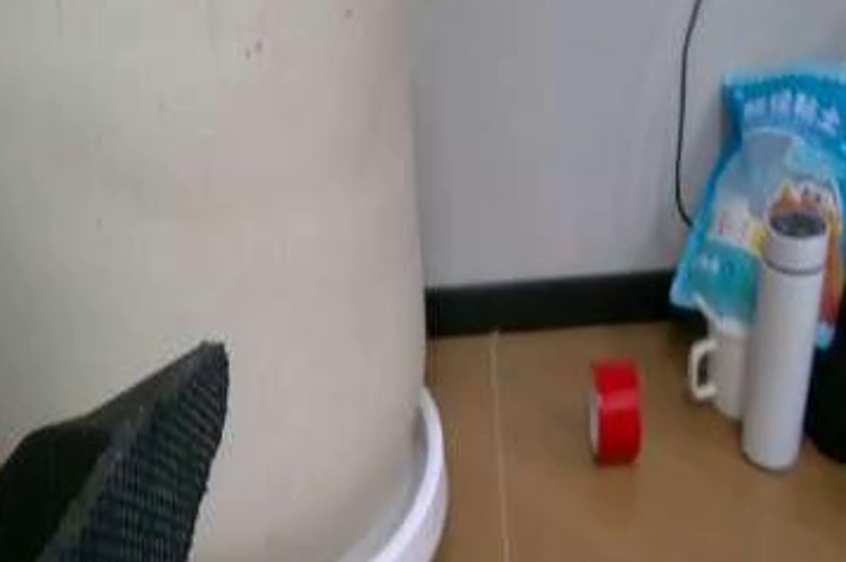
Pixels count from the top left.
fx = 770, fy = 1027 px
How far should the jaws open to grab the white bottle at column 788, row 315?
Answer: 6.4 cm
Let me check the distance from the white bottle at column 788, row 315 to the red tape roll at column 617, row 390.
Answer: 19.3 cm
